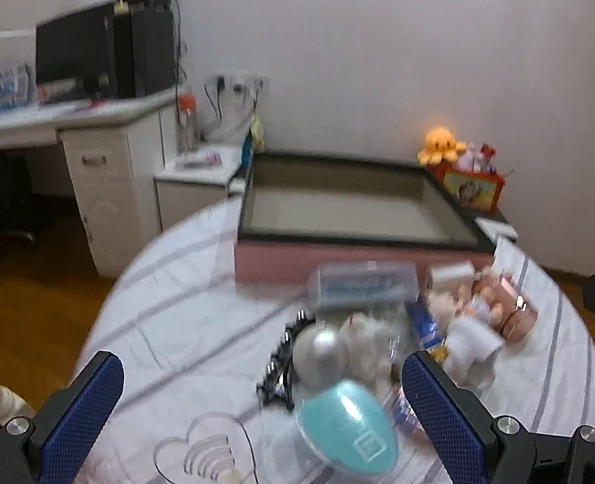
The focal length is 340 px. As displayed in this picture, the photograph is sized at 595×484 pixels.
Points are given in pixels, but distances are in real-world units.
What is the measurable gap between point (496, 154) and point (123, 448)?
1.682 m

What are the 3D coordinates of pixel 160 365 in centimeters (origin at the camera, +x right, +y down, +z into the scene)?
(-10.3, 9.4, 22.9)

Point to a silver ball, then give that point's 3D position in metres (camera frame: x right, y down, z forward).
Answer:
[320,348], at (0.017, 0.073, 0.223)

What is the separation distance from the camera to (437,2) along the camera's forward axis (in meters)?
1.047

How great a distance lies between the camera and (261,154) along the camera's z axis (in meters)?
0.491

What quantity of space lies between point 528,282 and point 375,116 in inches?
45.35

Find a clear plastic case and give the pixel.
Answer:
[361,283]

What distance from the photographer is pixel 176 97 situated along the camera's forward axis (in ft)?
4.119

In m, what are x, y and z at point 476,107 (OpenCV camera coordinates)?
(0.810, -0.597, 1.264)

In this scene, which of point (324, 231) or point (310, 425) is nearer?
point (310, 425)

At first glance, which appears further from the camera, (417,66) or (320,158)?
(417,66)

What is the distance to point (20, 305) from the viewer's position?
1.072 meters

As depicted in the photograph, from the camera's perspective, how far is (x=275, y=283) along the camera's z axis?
0.328 meters

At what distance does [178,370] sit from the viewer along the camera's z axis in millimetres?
229

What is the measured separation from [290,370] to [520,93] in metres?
1.607

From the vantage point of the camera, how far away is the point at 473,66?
1.170 metres

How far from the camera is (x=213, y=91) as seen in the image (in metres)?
1.357

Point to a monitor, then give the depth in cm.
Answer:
[77,50], 111.4 cm

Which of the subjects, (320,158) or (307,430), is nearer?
(307,430)

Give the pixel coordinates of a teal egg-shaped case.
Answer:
[347,436]

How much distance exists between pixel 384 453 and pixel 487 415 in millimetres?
120
